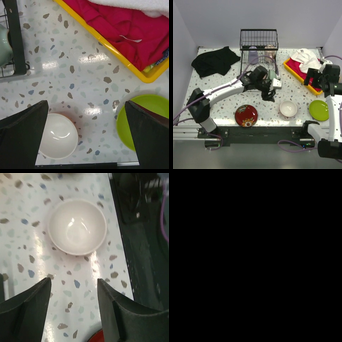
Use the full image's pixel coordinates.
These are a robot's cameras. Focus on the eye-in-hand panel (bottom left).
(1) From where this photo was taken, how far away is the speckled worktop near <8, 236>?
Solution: roughly 30.4 centimetres
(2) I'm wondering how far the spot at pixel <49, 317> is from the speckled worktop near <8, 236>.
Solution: roughly 20.1 centimetres
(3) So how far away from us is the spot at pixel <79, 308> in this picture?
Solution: roughly 29.8 centimetres
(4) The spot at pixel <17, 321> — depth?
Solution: roughly 6.6 centimetres
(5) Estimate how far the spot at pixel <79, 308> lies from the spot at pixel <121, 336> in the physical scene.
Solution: roughly 24.5 centimetres
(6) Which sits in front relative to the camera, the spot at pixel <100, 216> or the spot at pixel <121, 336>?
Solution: the spot at pixel <121, 336>
